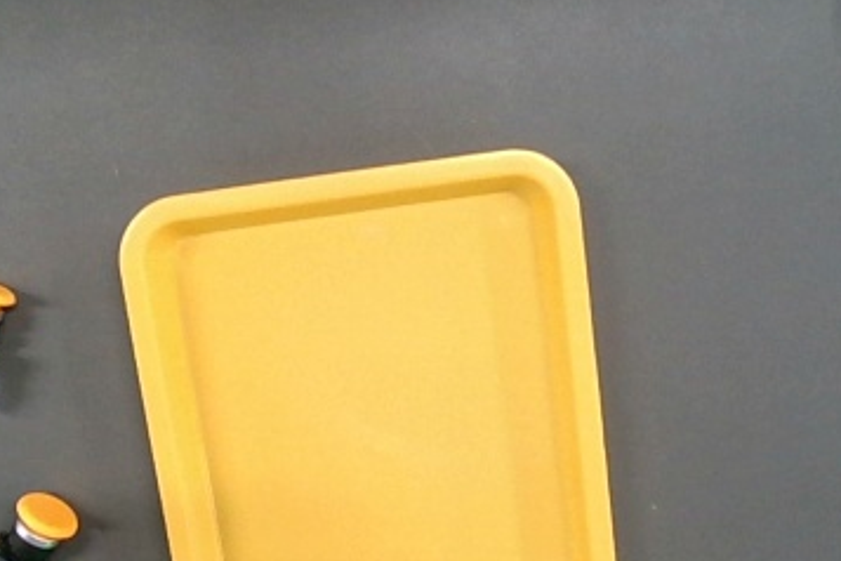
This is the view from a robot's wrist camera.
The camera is 22 inches above the tabletop.
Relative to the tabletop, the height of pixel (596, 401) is 1 inch.
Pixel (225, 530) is 0 inches above the tabletop.
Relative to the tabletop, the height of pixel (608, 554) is 1 inch.
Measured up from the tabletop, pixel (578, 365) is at 1 inch.
